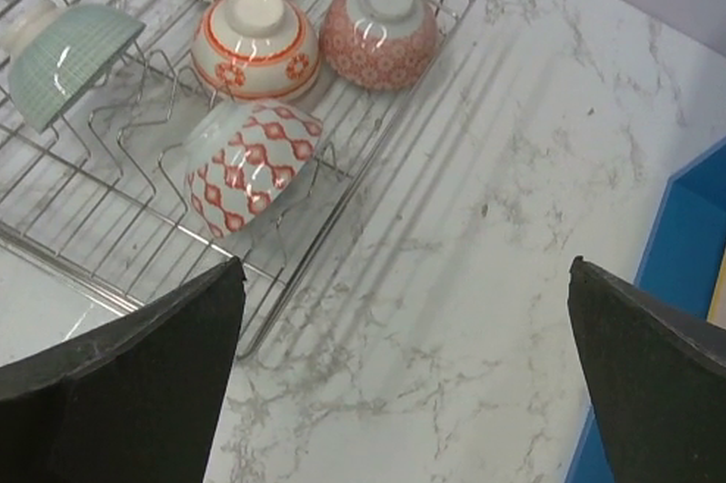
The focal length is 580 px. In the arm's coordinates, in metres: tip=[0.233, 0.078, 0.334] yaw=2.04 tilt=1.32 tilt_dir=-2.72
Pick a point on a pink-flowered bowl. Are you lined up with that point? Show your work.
Pink-flowered bowl: at (379, 27)
Where the gripper would land if lowered straight down: (329, 407)
Gap right in the picture ≈ 0.021 m
Gap up in the picture ≈ 0.303 m
Picture right, in the arm's axes = (cos(yaw), sin(yaw)) = (cos(2.04), sin(2.04)) = (-0.452, 0.892)
Picture up, in the arm's axes = (-sin(yaw), cos(yaw)) = (-0.892, -0.452)
Move = gap right × picture right + gap up × picture up = 0.021 × (-0.452, 0.892) + 0.303 × (-0.892, -0.452) = (-0.280, -0.118) m
Goal = tip + move = (0.233, 0.078) + (-0.280, -0.118) = (-0.047, -0.040) m
Length of the move = √((-0.280)² + (-0.118)²) = 0.304 m
Lined up (within 0.02 m)? 0.304 ≥ 0.02, so no
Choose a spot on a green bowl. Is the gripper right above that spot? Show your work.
Green bowl: at (59, 57)
Where the gripper would land if lowered straight down: (329, 407)
Gap right in the picture ≈ -0.199 m
Gap up in the picture ≈ 0.204 m
Picture right, in the arm's axes = (cos(yaw), sin(yaw)) = (cos(2.04), sin(2.04)) = (-0.452, 0.892)
Picture up, in the arm's axes = (-sin(yaw), cos(yaw)) = (-0.892, -0.452)
Move = gap right × picture right + gap up × picture up = -0.199 × (-0.452, 0.892) + 0.204 × (-0.892, -0.452) = (-0.092, -0.270) m
Goal = tip + move = (0.233, 0.078) + (-0.092, -0.270) = (0.141, -0.192) m
Length of the move = √((-0.092)² + (-0.270)²) = 0.285 m
Lined up (within 0.02 m)? 0.285 ≥ 0.02, so no
